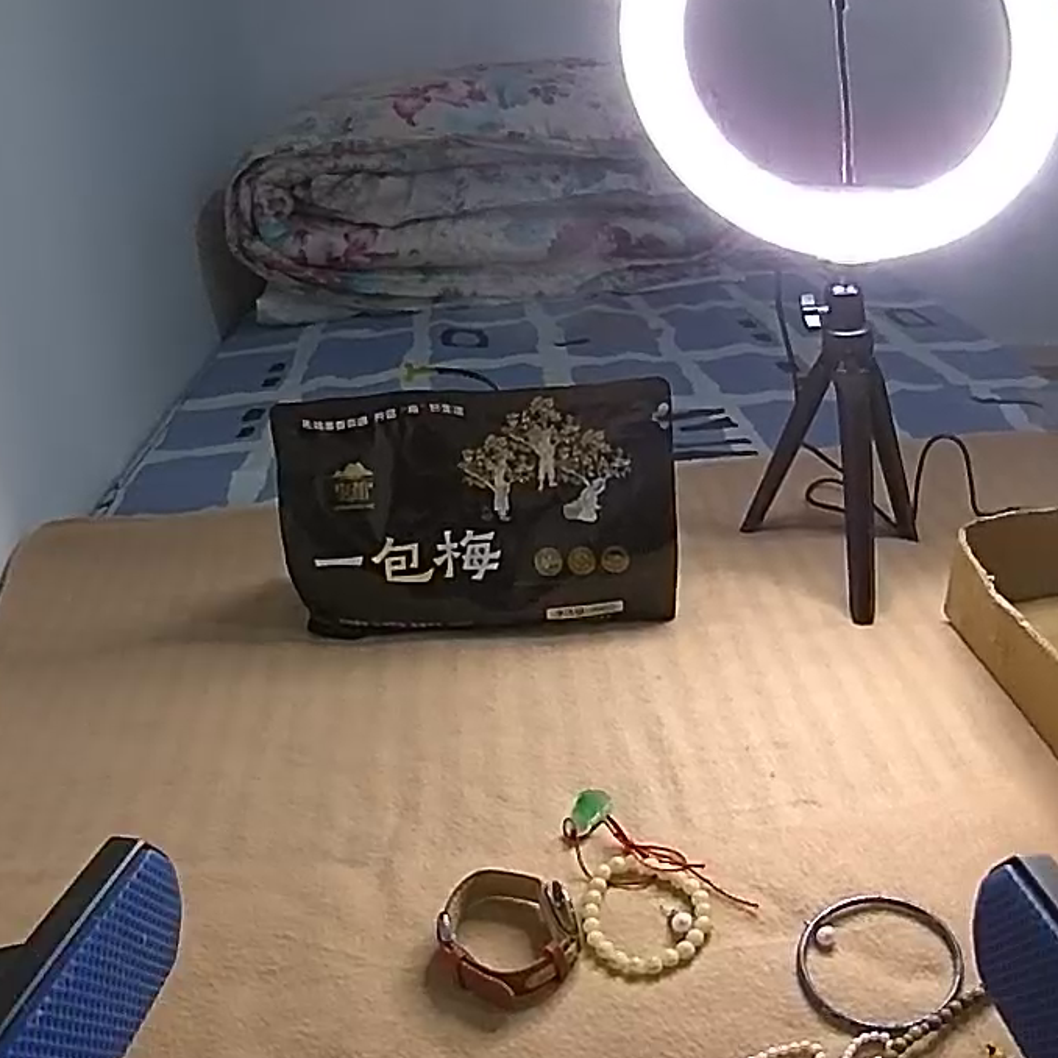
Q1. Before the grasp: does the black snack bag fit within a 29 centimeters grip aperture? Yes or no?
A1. Yes

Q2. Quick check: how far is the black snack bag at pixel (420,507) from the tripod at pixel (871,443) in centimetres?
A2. Approximately 27.7 centimeters

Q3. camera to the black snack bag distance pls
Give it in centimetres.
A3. Approximately 55.6 centimeters

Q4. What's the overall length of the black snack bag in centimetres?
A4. Approximately 23.1 centimeters

